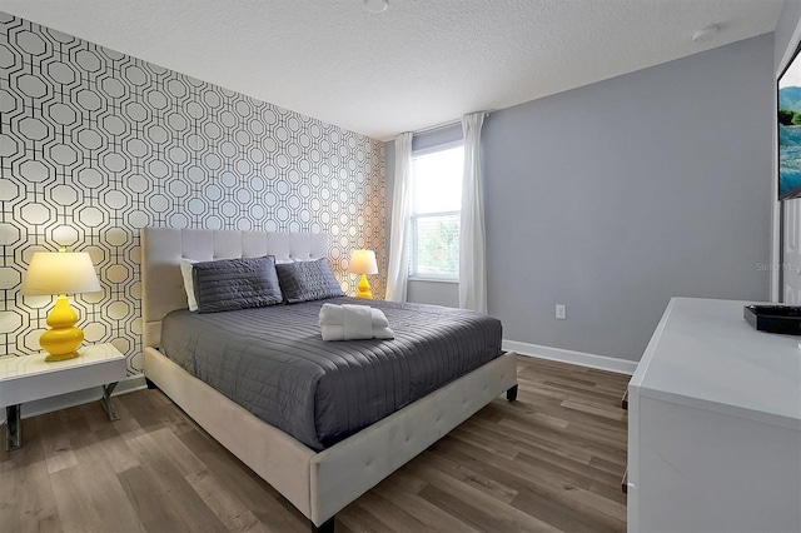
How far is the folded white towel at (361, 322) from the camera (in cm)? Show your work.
Edge pixels: (318, 323), (388, 321)
Real size: about 35.0 cm
Size in the image = sqrt((388 - 318)^2 + (323 - 321)^2) = 70 px
Focal length: about 350 px
Depth = focal length * real size / size in the image = 350 * 35.0 / 70 = 175.0 cm
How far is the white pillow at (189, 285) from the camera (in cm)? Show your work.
Edge pixels: (189, 258), (189, 311)
Real size: about 39.4 cm
Size in the image = 311 - 258 = 53 px
Depth = focal length * real size / size in the image = 350 * 39.4 / 53 = 260.2 cm
